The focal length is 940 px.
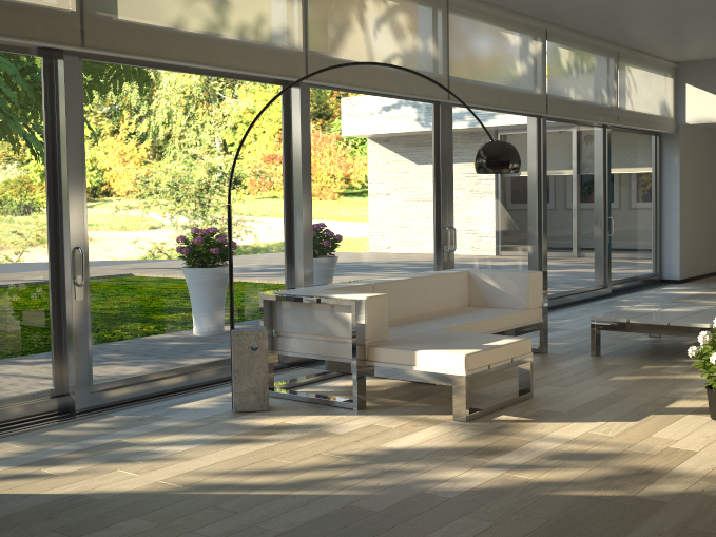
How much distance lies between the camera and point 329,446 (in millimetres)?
4665

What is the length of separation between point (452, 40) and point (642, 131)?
510 centimetres

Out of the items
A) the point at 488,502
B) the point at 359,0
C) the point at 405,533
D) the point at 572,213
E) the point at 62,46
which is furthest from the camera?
the point at 572,213

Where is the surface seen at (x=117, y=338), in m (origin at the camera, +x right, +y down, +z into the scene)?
(-1.45, 0.42, 5.75)

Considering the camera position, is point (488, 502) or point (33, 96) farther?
point (33, 96)

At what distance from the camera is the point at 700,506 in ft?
11.9

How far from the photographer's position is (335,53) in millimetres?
7009

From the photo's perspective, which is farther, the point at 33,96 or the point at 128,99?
the point at 128,99

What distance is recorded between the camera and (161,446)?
15.6 ft

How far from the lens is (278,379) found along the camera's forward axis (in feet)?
21.2

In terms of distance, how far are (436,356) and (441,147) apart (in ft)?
11.2

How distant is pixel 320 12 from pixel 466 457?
379 centimetres

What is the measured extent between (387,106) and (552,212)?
3257mm

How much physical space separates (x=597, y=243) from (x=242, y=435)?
284 inches

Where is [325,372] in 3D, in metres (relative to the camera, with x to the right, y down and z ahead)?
(-0.22, 0.72, 6.46)

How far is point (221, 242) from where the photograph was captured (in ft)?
21.0

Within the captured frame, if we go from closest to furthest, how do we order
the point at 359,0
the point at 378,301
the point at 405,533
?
the point at 405,533
the point at 378,301
the point at 359,0

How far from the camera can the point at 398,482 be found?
404cm

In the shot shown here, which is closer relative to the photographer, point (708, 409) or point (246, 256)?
point (708, 409)

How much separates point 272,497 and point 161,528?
50cm

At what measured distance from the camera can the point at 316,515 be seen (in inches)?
144

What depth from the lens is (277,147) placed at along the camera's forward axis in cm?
679

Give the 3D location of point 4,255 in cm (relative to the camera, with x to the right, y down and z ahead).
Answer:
(-195, -7, 526)
